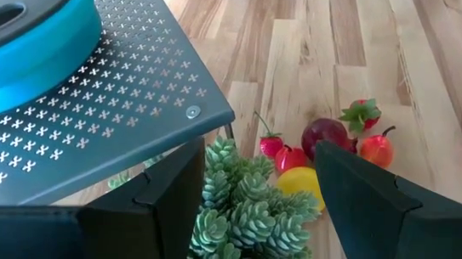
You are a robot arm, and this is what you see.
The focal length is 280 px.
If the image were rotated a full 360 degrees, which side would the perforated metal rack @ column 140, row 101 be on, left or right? left
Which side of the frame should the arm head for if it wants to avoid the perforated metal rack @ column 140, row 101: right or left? right
